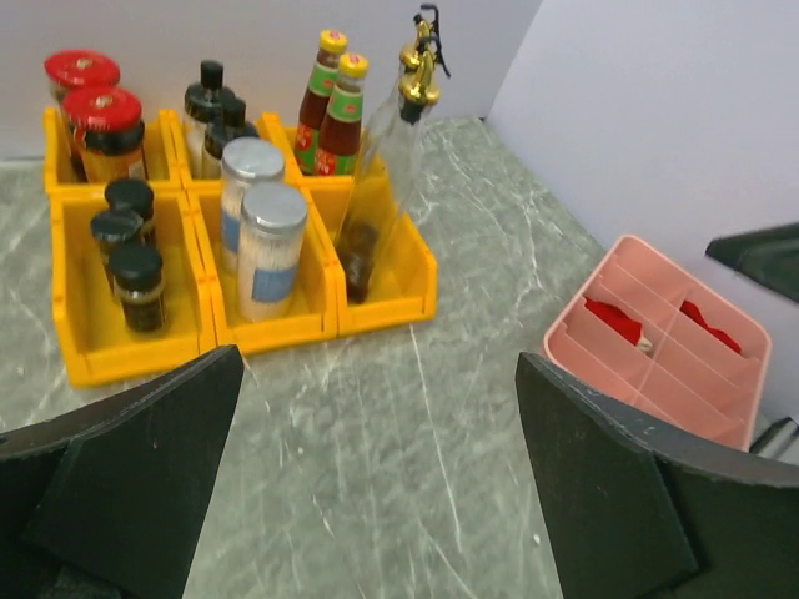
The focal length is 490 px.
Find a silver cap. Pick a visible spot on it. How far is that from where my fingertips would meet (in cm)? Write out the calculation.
Where the fingertips would meet: pixel (378, 360), depth ≈ 14.9 cm
Silver cap: pixel (251, 159), depth ≈ 45.3 cm
Forward = object depth - fingertip depth = 45.3 - 14.9 = 30.4 cm
Right of the fingertips ≈ -13.0 cm
Down from the fingertips ≈ -15.1 cm
Total distance = sqrt(forward^2 + right^2 + down^2) = sqrt(30.4^2 + (-13.0)^2 + (-15.1)^2) = 36.3 cm
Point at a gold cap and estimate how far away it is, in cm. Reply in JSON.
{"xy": [331, 40], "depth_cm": 55.2}
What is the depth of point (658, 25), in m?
0.671
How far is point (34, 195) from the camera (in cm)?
54.4
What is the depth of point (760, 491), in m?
0.049
